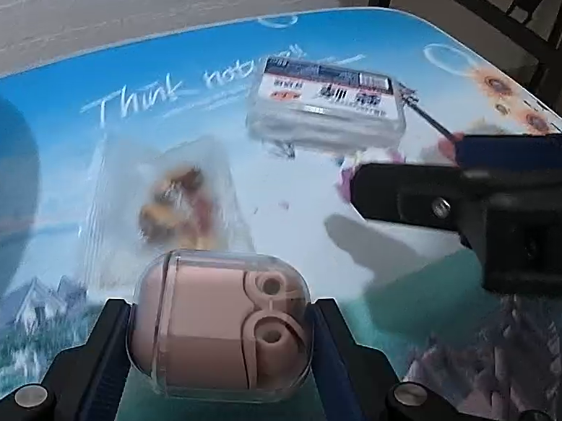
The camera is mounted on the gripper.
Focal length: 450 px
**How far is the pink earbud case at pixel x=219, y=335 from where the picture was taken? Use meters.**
About 0.102 meters

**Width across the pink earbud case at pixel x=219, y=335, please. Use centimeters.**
About 4.3 centimeters

